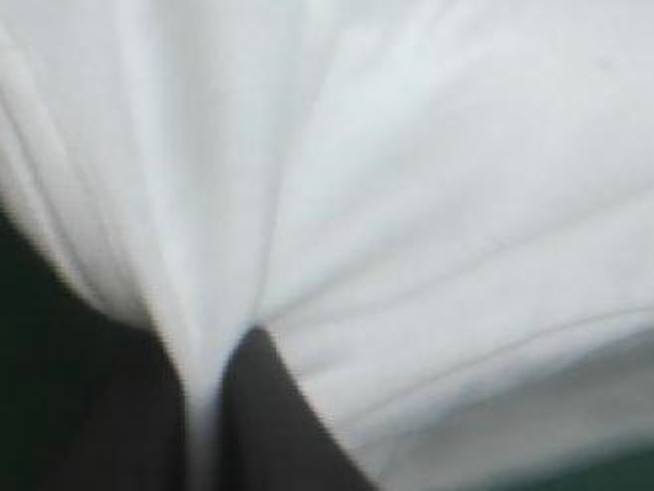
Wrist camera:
Which is nearer in depth, the spot at pixel 221,406 or the spot at pixel 0,480? Reply in plain English.
Should be the spot at pixel 221,406.
Where along the depth axis is the spot at pixel 54,317, counting from the camera? Report lengths in cm. Reply in plain English.
Maybe 27.1 cm.
Need depth of the spot at pixel 78,321 from the camera. Report lengths in cm. Reply in plain English.
Its depth is about 27.1 cm.
Work out how far the spot at pixel 191,404 is from the camera's viewpoint. Report lengths in cm. Reply in plain English.
Its depth is about 10.2 cm.
Looking at this photo, what's the depth of the spot at pixel 96,460? Report lengths in cm. Reply in plain English.
It's 8.7 cm away.
Report the depth value at the spot at pixel 223,338. Report lengths in cm. Reply in plain English.
Estimated at 11.3 cm.
